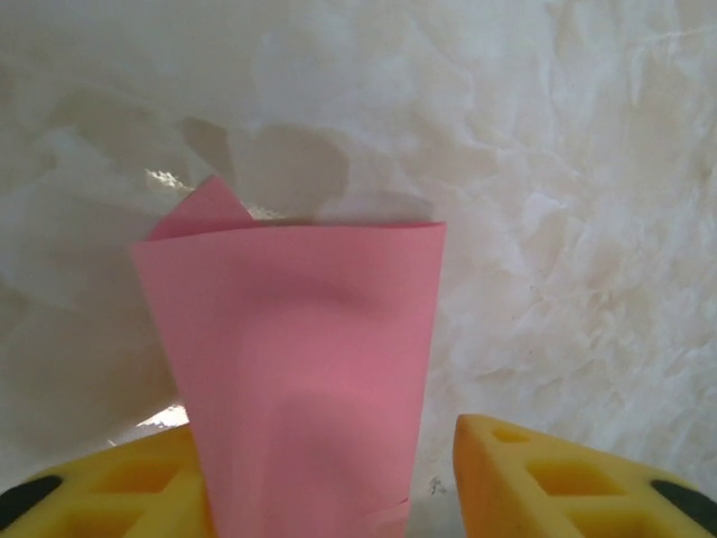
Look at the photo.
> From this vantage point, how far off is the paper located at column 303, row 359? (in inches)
Roughly 3.6in from the viewpoint.
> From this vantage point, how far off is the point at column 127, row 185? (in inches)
Roughly 3.3in from the viewpoint.
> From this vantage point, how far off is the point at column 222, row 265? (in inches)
Roughly 3.3in from the viewpoint.
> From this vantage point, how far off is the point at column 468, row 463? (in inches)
Roughly 3.3in from the viewpoint.
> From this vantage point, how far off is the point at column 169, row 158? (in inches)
Roughly 3.4in from the viewpoint.
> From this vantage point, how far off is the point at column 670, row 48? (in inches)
Roughly 6.5in from the viewpoint.
